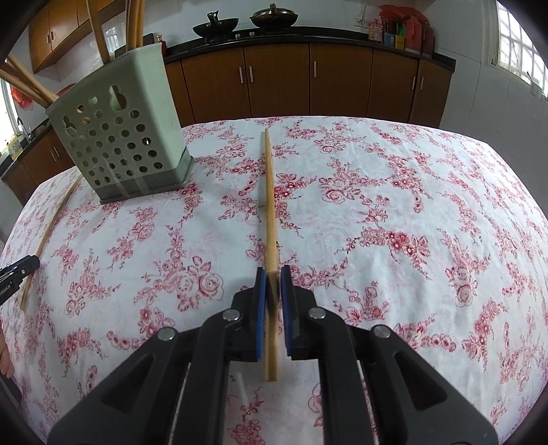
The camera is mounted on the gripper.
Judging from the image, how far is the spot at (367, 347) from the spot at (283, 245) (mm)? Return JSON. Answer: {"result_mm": 91}
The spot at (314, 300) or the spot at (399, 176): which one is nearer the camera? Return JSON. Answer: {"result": "spot at (314, 300)"}
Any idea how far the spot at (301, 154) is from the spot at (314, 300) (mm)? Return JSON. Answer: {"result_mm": 168}
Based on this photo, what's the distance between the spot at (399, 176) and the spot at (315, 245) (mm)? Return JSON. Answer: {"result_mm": 131}
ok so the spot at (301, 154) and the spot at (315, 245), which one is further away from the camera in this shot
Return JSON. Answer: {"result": "spot at (301, 154)"}
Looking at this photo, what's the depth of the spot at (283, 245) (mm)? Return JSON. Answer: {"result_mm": 144}
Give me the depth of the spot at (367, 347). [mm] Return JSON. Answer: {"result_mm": 63}
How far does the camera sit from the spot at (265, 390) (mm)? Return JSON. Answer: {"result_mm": 85}
